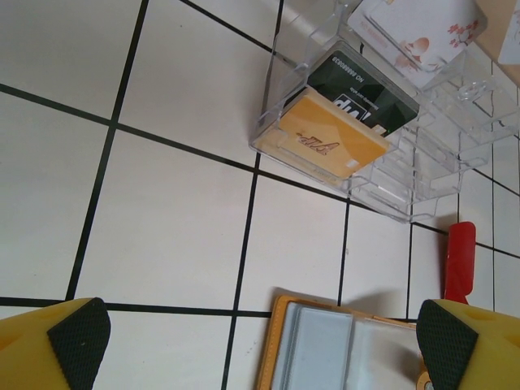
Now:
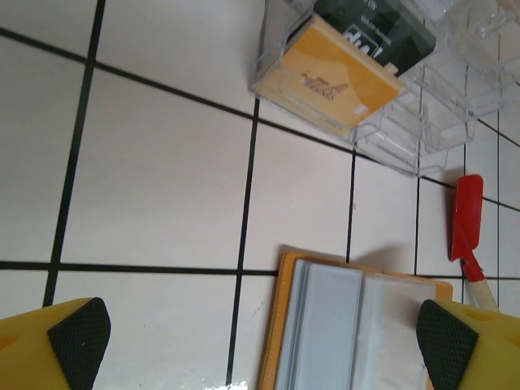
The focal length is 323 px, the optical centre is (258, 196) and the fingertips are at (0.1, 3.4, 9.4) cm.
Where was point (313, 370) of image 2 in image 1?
out of view
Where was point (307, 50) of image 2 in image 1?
[301, 115]
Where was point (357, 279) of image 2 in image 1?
[348, 323]
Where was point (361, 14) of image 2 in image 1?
[350, 85]
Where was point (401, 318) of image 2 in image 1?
[389, 364]
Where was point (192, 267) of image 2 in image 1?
[191, 307]
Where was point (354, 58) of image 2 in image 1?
[344, 122]
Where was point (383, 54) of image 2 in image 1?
[371, 117]
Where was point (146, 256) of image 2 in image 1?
[151, 296]
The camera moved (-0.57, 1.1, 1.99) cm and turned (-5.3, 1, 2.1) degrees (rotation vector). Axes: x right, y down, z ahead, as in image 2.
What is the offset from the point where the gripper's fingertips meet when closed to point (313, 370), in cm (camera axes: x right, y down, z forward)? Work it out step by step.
In image 1: out of view, so can't triangulate
Depth ~ 21.9 cm
Right of the camera = (x - centre x) * depth / focal length = (313 - 258) * 21.9 / 323 = 3.7 cm
Down from the camera = (y - centre y) * depth / focal length = (370 - 196) * 21.9 / 323 = 11.8 cm
Offset = (right, down, depth) - fingertips = (3.7, 11.8, 21.9) - (0.1, 3.4, 9.4) = (3.6, 8.4, 12.5) cm
Between the fingers? no
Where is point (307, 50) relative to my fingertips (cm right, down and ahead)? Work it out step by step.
In image 1: (301, 115)
Lens distortion: small
Corrected for the turn = (301, 115) rotated by (5.3, -1, -2.1) degrees = (293, 81)
Disparity in y = 81 - 50 = 31 px
Pixels from centre = 81 - 196 = -115 px
Depth = (focal length * move down - pixels from centre * move ahead) / disparity = (323 * 1.1 - (-115) * 1.99) / 31 = (355.3 - (-228.85)) / 31 = 584.15 / 31 = 18.8 cm
Right of the camera = (x - centre x) * depth / focal length = (307 - 258) * 18.8 / 323 = 2.9 cm
Down from the camera = (y - centre y) * depth / focal length = (50 - 196) * 18.8 / 323 = -8.5 cm
Offset = (right, down, depth) - fingertips = (2.9, -8.5, 18.8) - (0.1, 3.4, 9.4) = (2.8, -11.9, 9.4) cm
Between the fingers? no
